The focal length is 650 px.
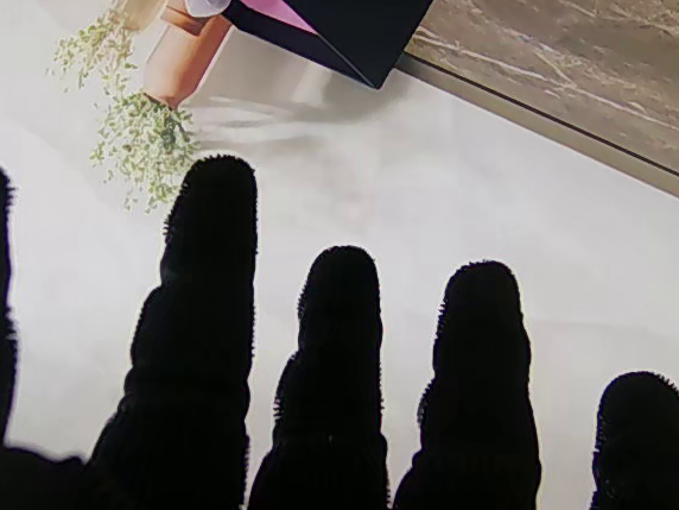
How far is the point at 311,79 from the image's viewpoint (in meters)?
0.685

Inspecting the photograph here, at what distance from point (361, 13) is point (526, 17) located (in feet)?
0.328

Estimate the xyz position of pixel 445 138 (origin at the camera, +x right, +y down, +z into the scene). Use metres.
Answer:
(0.101, -0.113, 0.632)

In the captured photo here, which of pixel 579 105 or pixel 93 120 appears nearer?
pixel 579 105

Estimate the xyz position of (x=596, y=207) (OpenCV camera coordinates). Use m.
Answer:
(0.220, -0.043, 0.583)

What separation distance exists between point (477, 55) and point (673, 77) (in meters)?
0.159

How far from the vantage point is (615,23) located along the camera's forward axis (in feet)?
1.025

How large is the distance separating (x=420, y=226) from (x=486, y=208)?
0.203 feet

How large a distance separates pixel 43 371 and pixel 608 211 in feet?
2.082

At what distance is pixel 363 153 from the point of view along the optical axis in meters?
0.658

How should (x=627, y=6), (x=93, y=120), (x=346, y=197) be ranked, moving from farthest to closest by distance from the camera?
1. (x=93, y=120)
2. (x=346, y=197)
3. (x=627, y=6)

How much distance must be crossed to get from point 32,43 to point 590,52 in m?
0.761

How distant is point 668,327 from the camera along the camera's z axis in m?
0.552

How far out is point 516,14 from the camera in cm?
36.6

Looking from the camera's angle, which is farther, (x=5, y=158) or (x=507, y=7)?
(x=5, y=158)

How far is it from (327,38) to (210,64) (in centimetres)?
45.4

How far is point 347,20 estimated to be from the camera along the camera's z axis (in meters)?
0.314

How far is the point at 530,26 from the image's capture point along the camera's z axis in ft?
1.218

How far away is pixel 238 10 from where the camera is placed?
0.416m

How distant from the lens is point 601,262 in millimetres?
576

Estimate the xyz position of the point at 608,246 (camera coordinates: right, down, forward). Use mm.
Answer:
(226, -9, 575)

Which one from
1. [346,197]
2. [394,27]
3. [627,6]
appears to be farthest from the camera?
[346,197]
